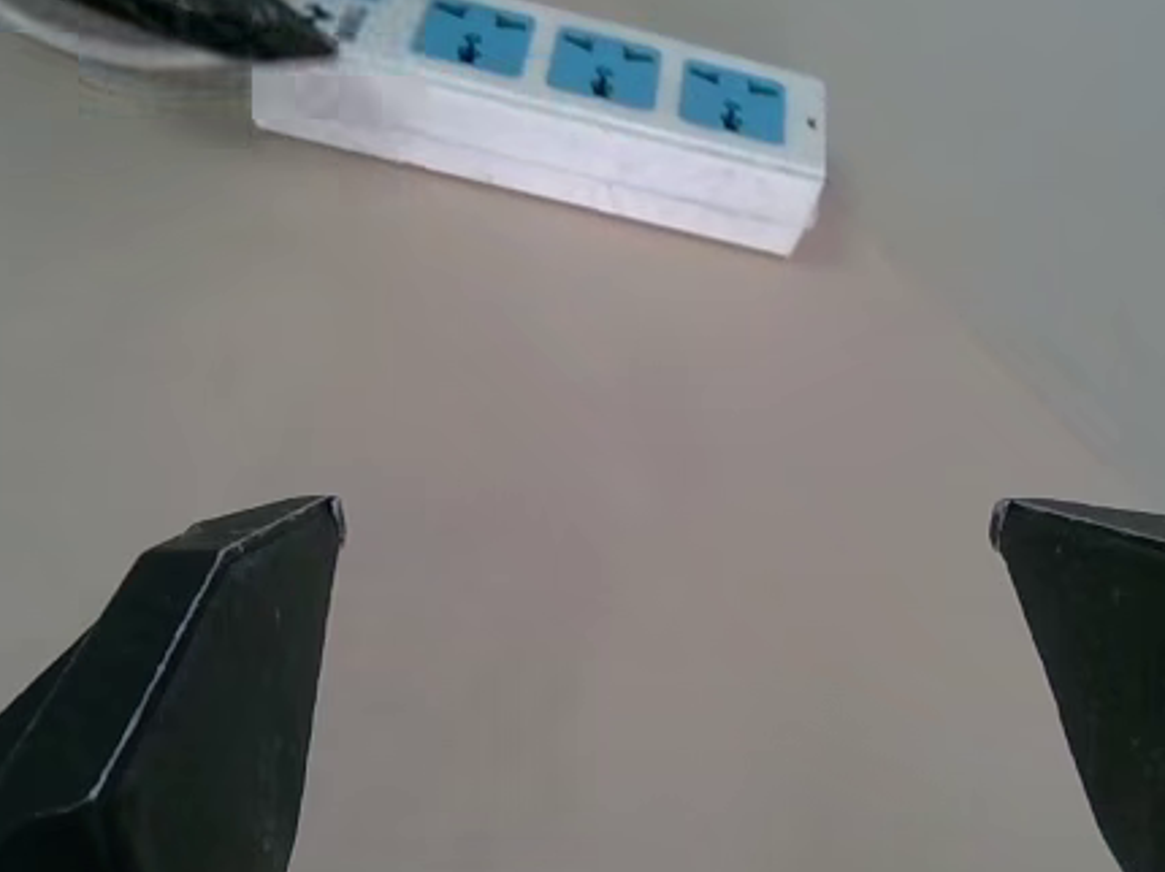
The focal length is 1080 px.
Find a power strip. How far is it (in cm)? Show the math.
Pixel: (464, 82)
Endpoints: (341, 50), (826, 177)
Apparent size = √((826 - 341)² + (177 - 50)²) = 501 px
True size ≈ 15.1 cm
Depth = focal length · true size / apparent size = 1080 · 15.1 / 501 = 32.6 cm
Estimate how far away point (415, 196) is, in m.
0.329
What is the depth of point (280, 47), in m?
0.301
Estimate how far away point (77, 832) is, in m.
0.058
